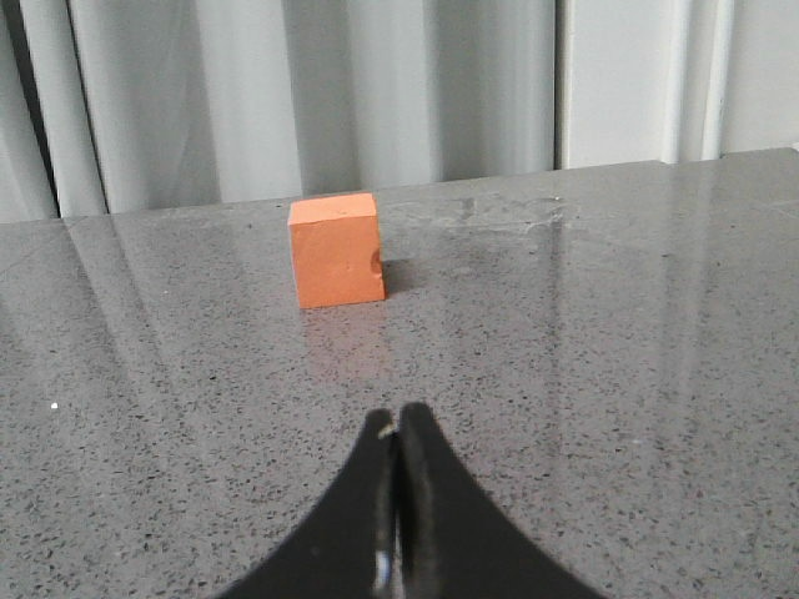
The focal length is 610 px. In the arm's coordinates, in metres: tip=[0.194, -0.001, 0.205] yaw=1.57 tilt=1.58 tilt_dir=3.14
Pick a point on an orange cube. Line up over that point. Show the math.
Orange cube: at (335, 251)
Going straight down, the gripper lands: below the picture
Gap right in the picture: about -0.049 m
Gap up in the picture: about 0.280 m
Picture right, in the arm's axes = (cos(yaw), sin(yaw)) = (cos(1.57), sin(1.57)) = (0.001, 1.000)
Picture up, in the arm's axes = (-sin(yaw), cos(yaw)) = (-1.000, 0.001)
Move = gap right * picture right + gap up * picture up = -0.049 * (0.001, 1.000) + 0.280 * (-1.000, 0.001) = (-0.280, -0.049) m
Target = tip + move = (0.194, -0.001) + (-0.280, -0.049) = (-0.086, -0.050) m
Length of the move = sqrt((-0.280)^2 + (-0.049)^2) = 0.284 m
Lined up before moving (within 0.02 m)? 0.284 >= 0.02, so no
